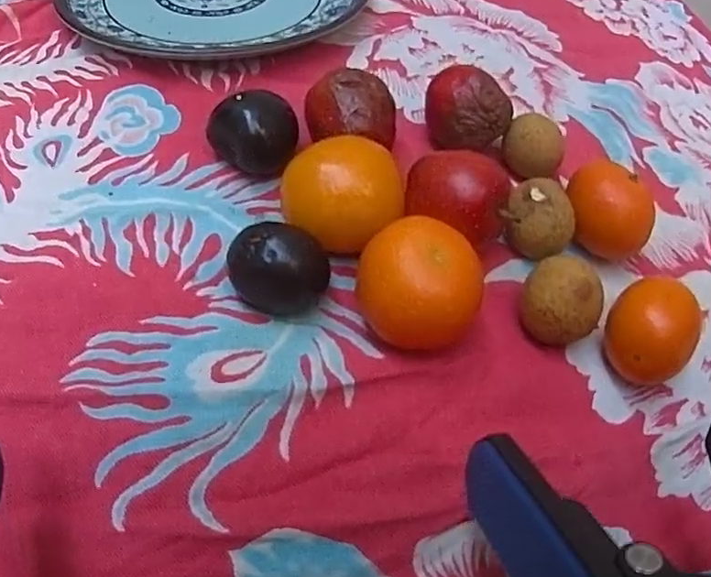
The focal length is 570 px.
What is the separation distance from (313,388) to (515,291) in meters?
0.072

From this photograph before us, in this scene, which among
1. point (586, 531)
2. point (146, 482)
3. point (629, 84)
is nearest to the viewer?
point (586, 531)

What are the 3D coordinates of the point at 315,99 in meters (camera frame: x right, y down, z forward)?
(-0.011, -0.061, 0.174)

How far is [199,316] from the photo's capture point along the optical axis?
0.148 m

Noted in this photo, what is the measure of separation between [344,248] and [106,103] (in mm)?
110

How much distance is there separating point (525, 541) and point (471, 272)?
0.069 metres

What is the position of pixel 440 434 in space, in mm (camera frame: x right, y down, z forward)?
(23, 38, 144)

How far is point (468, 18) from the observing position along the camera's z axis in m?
0.258

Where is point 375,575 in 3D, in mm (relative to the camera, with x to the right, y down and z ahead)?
(8, 68, 122)

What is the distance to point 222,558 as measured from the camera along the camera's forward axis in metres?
0.118

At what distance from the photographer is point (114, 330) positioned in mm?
142

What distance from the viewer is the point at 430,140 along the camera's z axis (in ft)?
0.655

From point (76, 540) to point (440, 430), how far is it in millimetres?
96

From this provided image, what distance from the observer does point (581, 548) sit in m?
0.078

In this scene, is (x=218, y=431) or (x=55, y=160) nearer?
(x=218, y=431)

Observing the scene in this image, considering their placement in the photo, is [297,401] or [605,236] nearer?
[297,401]

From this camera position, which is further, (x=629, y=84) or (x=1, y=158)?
(x=629, y=84)

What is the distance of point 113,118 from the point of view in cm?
18.3

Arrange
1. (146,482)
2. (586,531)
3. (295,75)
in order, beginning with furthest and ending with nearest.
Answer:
1. (295,75)
2. (146,482)
3. (586,531)

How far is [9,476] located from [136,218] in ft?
0.282

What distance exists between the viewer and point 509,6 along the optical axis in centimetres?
27.3

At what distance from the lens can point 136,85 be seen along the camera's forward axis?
0.193 meters

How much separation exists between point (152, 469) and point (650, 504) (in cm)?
14.2
